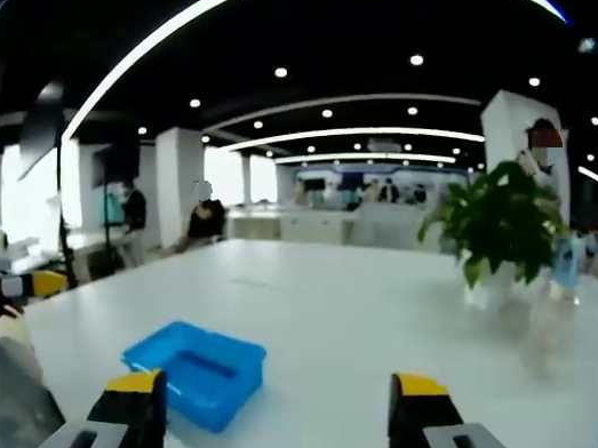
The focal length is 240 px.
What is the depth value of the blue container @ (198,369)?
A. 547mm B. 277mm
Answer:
B
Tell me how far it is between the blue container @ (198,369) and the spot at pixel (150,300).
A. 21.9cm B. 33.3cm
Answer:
B
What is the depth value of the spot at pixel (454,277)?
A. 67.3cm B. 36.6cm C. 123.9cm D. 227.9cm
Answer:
A
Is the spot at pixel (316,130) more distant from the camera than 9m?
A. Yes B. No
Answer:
B
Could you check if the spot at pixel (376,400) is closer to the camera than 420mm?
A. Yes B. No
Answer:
A
